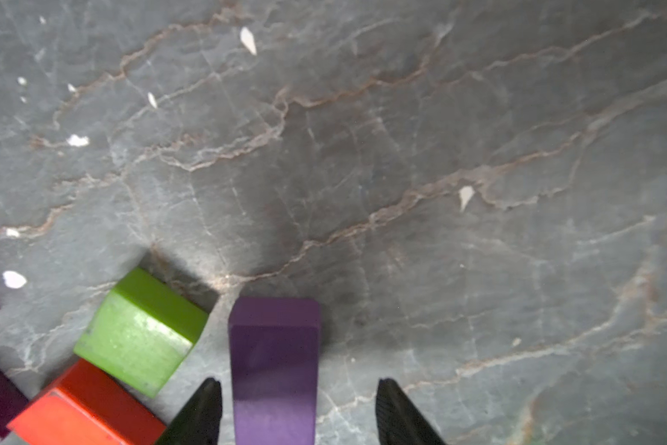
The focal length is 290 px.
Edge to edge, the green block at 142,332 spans 30 millimetres.
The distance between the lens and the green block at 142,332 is 91 millimetres.
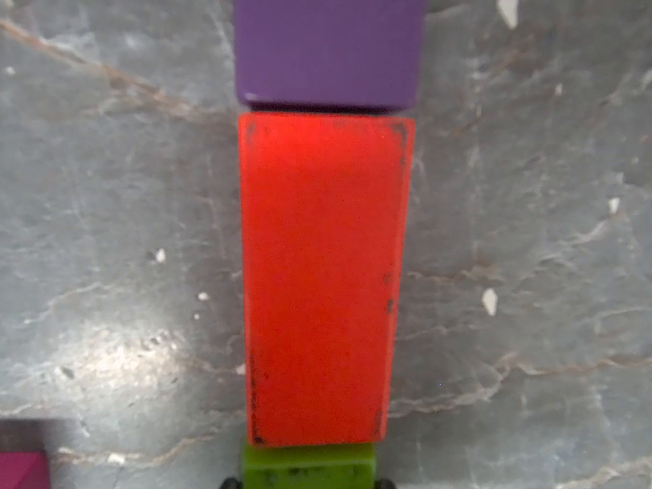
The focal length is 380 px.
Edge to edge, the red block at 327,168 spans 28 millimetres.
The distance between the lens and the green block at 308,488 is 82 millimetres.
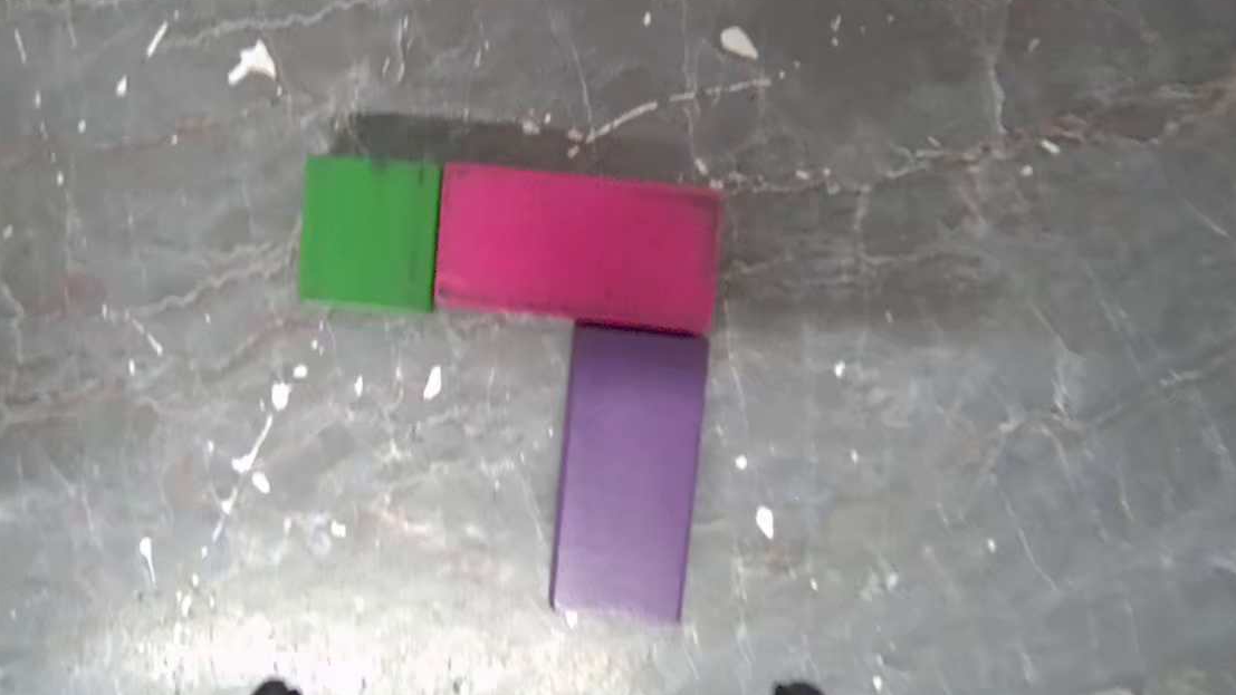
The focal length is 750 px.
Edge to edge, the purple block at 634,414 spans 29 millimetres.
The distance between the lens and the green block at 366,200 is 159 millimetres.
